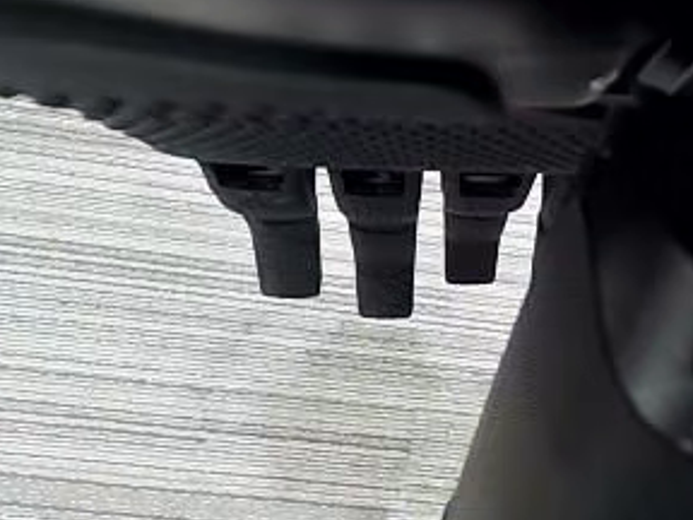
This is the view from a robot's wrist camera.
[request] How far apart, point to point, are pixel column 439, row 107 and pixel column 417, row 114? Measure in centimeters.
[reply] 0.4 cm
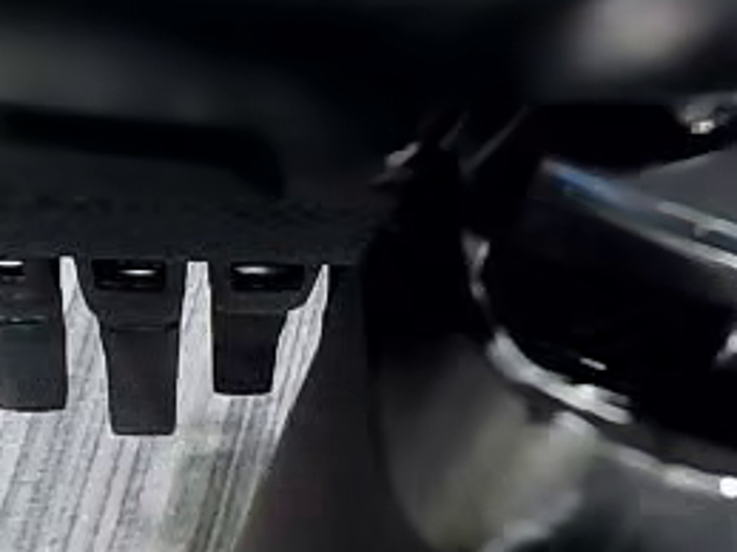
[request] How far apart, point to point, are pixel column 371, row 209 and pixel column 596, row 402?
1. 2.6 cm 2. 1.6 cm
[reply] 1
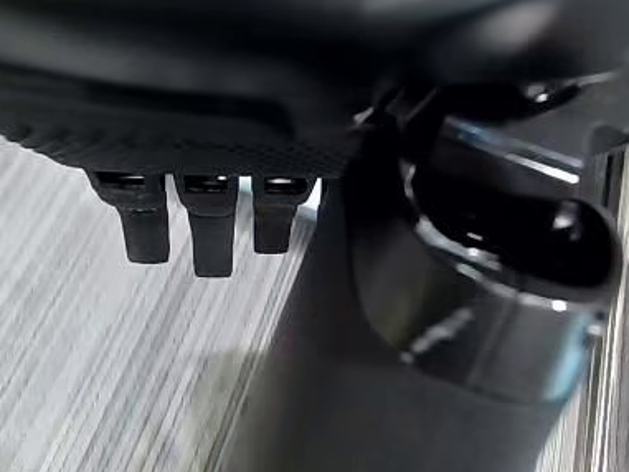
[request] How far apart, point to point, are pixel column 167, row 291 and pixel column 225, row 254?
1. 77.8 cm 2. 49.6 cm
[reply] 2
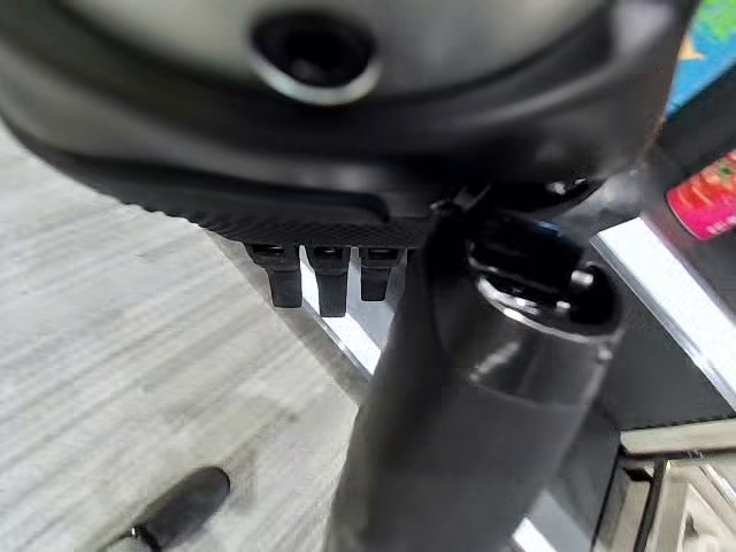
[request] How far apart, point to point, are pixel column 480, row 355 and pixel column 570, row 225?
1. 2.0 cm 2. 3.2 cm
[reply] 2
